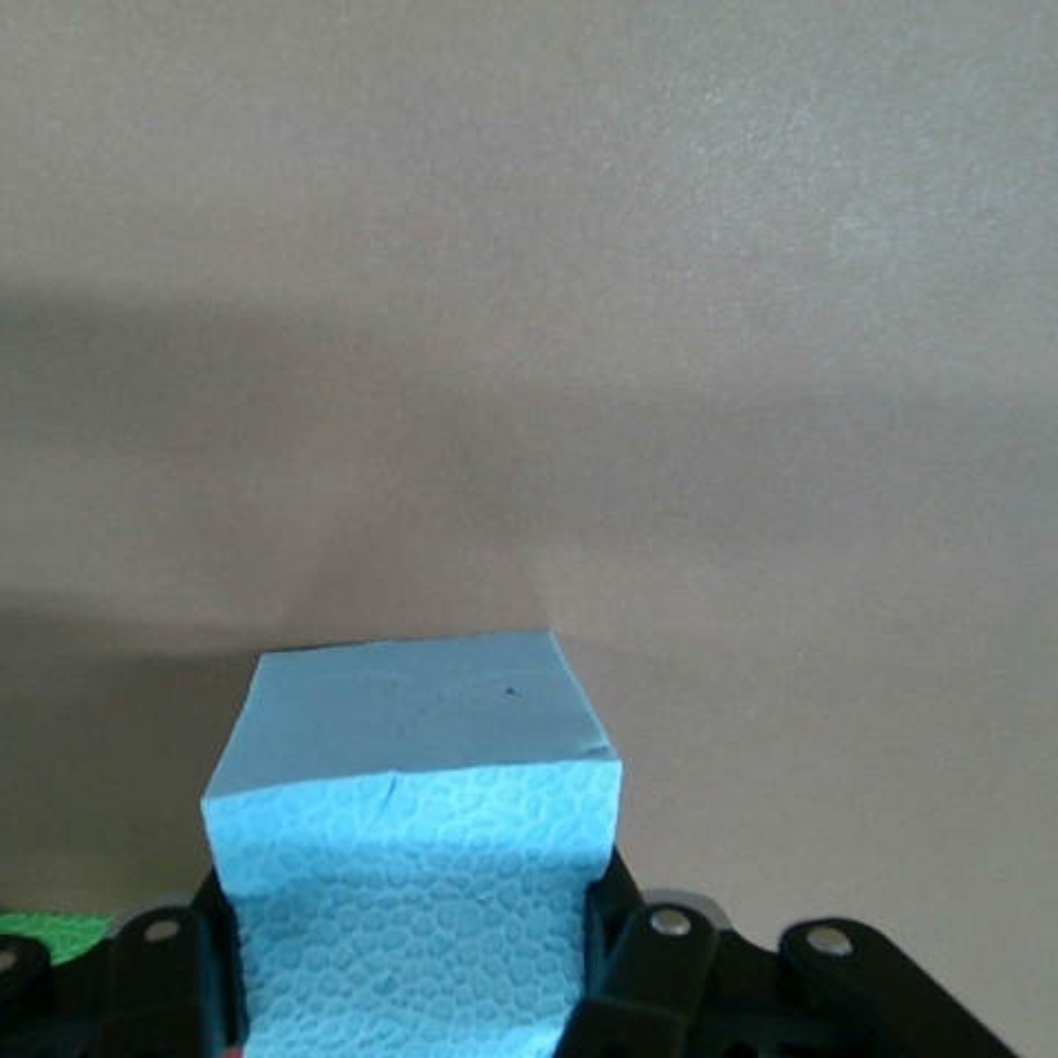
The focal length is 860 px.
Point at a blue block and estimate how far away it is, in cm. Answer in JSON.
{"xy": [411, 805], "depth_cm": 11.9}
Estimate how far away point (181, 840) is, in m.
0.186
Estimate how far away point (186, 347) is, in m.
0.156
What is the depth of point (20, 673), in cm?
17.2
